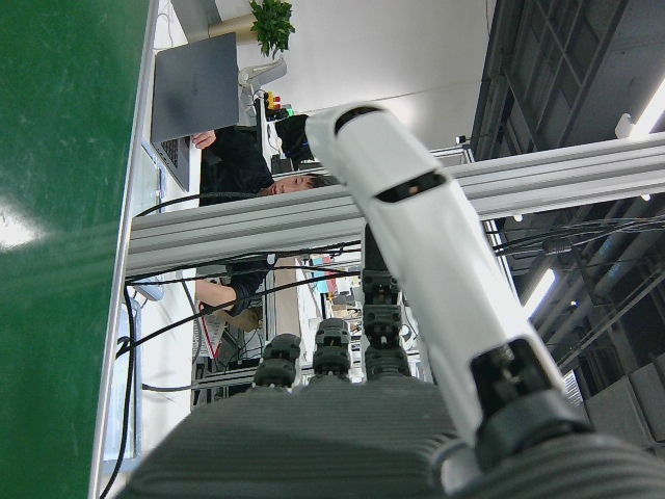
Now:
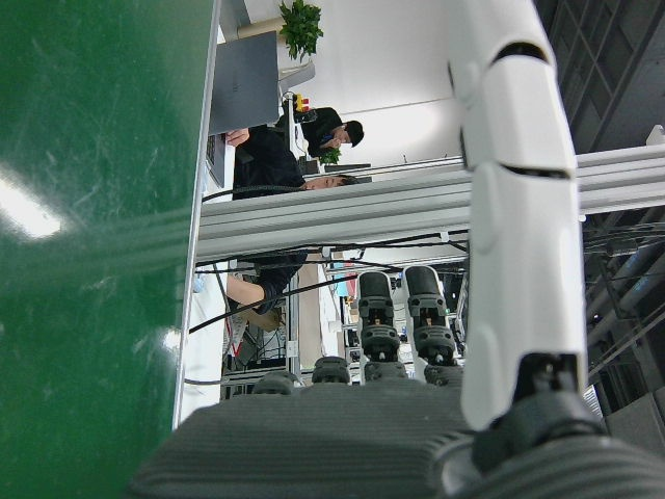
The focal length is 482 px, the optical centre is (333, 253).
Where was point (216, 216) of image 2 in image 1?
[162, 225]
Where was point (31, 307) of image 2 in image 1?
out of view
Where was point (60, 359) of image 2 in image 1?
out of view
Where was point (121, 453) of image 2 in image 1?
[31, 475]
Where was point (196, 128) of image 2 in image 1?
[127, 141]
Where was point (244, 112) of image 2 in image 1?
[203, 116]
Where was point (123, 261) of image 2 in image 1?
[30, 283]
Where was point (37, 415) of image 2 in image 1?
out of view
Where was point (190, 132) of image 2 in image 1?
[118, 146]
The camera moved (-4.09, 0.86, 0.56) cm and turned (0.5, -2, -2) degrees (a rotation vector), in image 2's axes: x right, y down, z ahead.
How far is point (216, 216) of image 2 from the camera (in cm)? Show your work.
Match in image 1: (162, 225)
Lens distortion: small
Corrected for the turn = (162, 225) rotated by (-0.5, 2, 2) degrees = (182, 224)
Parallax in x = 182 - 216 = -34 px
Pixels from centre = 182 - 333 = -151 px
Depth = (focal length * move right - pixels from centre * move ahead) / parallax = (482 * (-4.09) - (-151) * 0.56) / (-34) = (-1971.38 - (-84.56)) / (-34) = -1886.82 / (-34) = 55.5 cm
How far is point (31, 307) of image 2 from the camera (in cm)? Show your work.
Match in image 1: out of view, so can't triangulate
Estimated depth ≈ 18.3 cm
